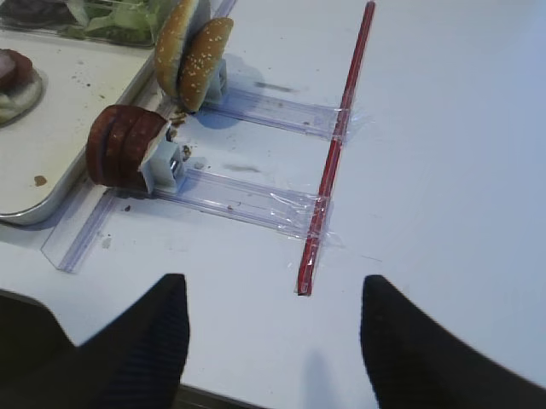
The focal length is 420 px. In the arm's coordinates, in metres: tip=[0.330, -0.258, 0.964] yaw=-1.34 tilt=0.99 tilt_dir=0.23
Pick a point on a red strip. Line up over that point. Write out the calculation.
Red strip: at (308, 263)
Going straight down, the gripper lands at: (269, 403)
Error right in the picture ~ 0.028 m
Error up in the picture ~ 0.094 m
Picture right, in the arm's axes = (cos(yaw), sin(yaw)) = (cos(-1.34), sin(-1.34)) = (0.229, -0.973)
Picture up, in the arm's axes = (-sin(yaw), cos(yaw)) = (0.973, 0.229)
Move = error right * picture right + error up * picture up = 0.028 * (0.229, -0.973) + 0.094 * (0.973, 0.229) = (0.098, -0.006) m
Target = tip + move = (0.330, -0.258) + (0.098, -0.006) = (0.428, -0.264) m
Length of the move = sqrt(0.098**2 + (-0.006)**2) = 0.098 m
Lined up before the move (within 0.02 m)? 0.098 >= 0.02, so no
